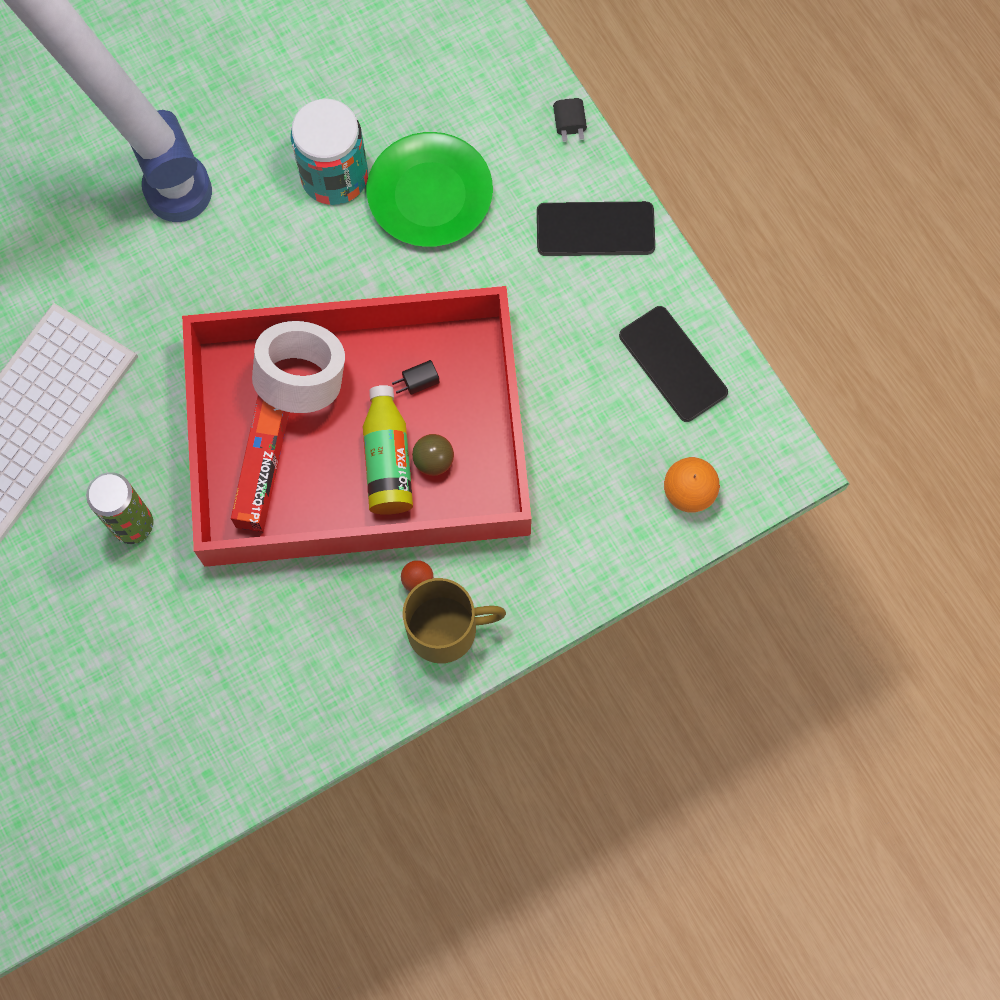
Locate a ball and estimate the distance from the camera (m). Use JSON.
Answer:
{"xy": [433, 454], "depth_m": 2.078}

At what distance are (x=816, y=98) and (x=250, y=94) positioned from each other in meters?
1.165

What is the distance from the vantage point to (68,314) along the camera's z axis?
2.173m

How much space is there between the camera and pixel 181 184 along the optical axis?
2.168 m

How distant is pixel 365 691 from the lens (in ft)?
6.725

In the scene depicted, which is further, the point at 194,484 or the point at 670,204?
the point at 670,204

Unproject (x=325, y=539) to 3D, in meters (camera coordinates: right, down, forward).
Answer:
(-0.206, 0.047, 2.029)

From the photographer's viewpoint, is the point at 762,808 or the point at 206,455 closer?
the point at 206,455

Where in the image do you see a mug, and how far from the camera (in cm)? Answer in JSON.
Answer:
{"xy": [444, 619], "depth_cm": 207.0}

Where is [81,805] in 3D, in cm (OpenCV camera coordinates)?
(-49.1, 35.8, 201.3)

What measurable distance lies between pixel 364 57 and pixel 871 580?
3.818ft

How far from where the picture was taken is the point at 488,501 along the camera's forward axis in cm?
211.3

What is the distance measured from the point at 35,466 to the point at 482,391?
0.559 metres

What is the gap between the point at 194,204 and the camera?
2195mm

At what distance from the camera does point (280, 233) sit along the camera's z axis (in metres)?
2.219

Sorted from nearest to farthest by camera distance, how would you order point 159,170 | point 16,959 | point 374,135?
point 16,959
point 159,170
point 374,135

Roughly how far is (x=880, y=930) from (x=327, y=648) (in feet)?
3.514

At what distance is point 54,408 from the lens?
2134 mm

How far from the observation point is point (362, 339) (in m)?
2.174
